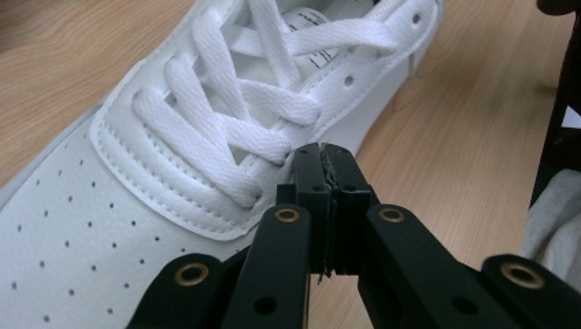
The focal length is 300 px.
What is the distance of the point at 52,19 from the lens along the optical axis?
161 millimetres

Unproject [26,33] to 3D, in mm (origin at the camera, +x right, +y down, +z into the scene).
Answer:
(-138, -68, 155)

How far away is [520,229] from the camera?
215 mm

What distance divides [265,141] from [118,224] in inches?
2.41

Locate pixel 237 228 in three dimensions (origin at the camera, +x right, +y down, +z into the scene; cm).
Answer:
(-2.1, 2.5, 11.5)

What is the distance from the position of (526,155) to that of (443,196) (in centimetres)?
10.6

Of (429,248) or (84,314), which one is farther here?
(84,314)

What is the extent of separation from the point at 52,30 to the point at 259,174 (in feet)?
0.475

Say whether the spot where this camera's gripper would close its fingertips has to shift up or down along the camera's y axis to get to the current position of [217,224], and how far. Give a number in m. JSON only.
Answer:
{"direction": "down", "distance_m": 0.020}

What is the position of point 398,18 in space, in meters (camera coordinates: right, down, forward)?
(0.040, -0.055, 0.111)

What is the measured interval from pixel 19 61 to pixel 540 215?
1.164 ft

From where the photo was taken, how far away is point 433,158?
0.212 meters

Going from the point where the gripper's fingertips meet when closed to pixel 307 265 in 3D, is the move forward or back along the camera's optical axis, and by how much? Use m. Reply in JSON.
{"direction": "back", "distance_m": 0.052}

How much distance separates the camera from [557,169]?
0.854ft

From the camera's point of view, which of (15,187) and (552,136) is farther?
(552,136)

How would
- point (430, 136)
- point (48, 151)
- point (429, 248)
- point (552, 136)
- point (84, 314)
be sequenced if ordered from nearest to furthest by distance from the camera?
point (429, 248), point (84, 314), point (48, 151), point (430, 136), point (552, 136)

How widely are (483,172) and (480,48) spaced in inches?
5.24

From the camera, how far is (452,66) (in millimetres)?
256

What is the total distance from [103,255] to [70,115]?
0.272 ft

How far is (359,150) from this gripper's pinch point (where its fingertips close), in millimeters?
91

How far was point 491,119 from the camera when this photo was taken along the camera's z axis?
247mm

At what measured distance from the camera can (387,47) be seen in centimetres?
11.2

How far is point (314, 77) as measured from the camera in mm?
113

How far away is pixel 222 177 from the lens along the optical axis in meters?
0.108

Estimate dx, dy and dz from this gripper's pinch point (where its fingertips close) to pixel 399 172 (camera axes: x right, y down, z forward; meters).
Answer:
(0.063, 0.003, 0.087)

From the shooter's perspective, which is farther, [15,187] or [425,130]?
[425,130]

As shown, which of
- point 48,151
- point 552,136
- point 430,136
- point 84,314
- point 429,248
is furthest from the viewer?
point 552,136
